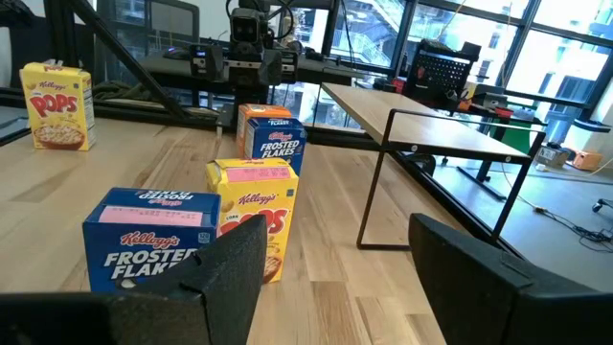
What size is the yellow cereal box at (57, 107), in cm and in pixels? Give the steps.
Real span ≈ 12.9 cm
Edge pixels: (55, 65), (60, 148)
Span in the image = √((60 - 55)² + (148 - 65)²) = 83 px
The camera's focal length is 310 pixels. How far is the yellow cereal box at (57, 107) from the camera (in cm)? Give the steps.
Distance = focal length · real span / span in the image = 310 · 12.9 / 83 = 48.2 cm
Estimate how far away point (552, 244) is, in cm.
234.5
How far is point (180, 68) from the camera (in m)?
1.04
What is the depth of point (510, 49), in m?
3.81
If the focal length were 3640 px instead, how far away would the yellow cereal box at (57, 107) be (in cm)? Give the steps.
Distance = focal length · real span / span in the image = 3640 · 12.9 / 83 = 565.7 cm
